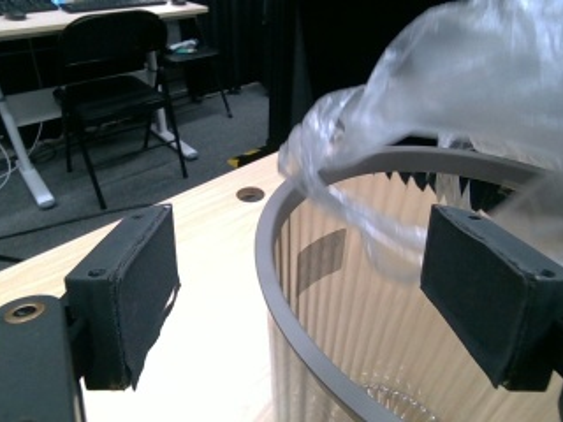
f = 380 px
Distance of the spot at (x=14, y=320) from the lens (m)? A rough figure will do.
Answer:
Roughly 0.06 m.
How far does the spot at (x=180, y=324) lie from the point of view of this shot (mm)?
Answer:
About 443 mm.
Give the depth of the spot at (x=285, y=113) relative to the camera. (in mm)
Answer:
I'd estimate 1771 mm.
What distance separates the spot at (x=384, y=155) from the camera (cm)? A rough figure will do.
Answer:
Looks like 25 cm.
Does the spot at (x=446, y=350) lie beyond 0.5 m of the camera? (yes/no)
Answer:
No.
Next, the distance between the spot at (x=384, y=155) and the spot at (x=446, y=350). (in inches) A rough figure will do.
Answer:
Roughly 6 in in a straight line.
